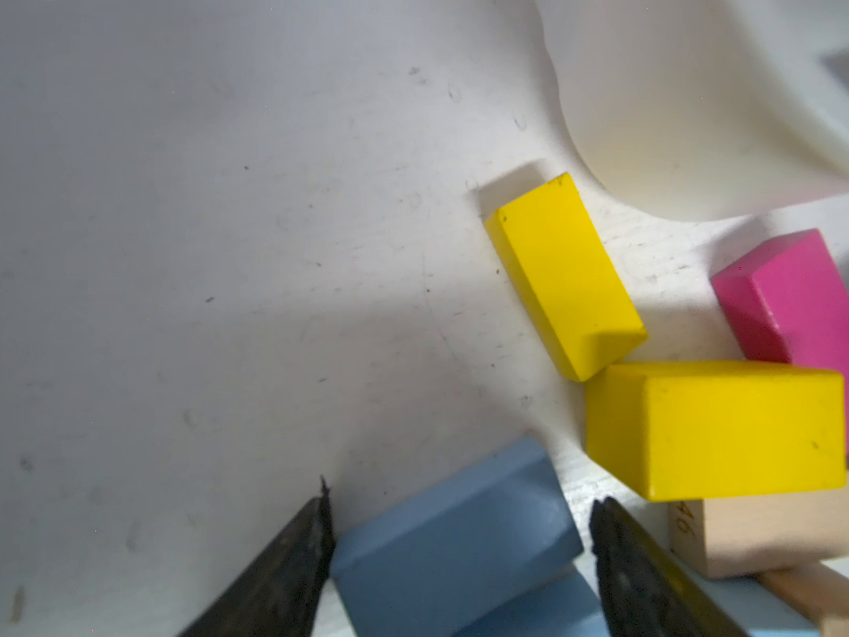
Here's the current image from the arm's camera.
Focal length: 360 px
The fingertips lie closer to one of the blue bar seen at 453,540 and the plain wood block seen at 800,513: the blue bar.
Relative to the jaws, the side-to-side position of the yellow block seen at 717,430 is 63mm to the right.
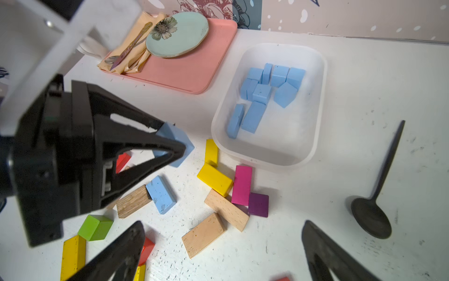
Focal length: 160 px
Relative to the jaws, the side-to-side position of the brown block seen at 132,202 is 167mm to the left.
